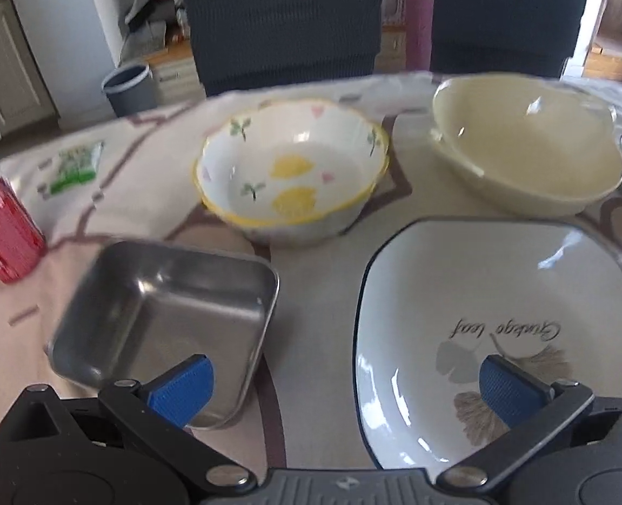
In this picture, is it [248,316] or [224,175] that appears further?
[224,175]

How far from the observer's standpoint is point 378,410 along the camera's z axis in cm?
19.2

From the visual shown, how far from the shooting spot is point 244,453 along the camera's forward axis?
0.211m

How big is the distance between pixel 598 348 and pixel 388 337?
154mm

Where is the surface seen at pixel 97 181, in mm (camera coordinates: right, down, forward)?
(-221, -74, 370)

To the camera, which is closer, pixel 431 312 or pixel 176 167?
pixel 431 312

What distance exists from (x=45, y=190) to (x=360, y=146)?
340 mm

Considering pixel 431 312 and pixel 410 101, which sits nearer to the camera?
pixel 431 312

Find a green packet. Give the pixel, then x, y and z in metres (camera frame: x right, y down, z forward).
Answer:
(75, 165), at (-0.263, -0.098, 0.387)

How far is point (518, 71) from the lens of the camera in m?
0.858

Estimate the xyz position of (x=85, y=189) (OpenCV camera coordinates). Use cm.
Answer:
(-23.2, -6.5, 36.5)

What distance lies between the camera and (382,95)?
0.411 meters

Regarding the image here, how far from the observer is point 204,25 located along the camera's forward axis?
65.8 cm

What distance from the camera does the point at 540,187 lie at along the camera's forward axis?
0.318 meters

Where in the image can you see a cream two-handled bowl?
(526, 146)

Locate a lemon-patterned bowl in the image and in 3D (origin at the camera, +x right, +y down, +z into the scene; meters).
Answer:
(293, 172), at (-0.016, -0.068, 0.338)

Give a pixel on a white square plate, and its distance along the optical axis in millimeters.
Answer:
(499, 308), 253 millimeters

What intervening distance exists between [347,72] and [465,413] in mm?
776

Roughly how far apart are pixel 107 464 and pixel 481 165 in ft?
1.170

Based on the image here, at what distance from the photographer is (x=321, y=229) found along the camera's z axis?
0.277 meters

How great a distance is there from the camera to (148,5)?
1739 millimetres
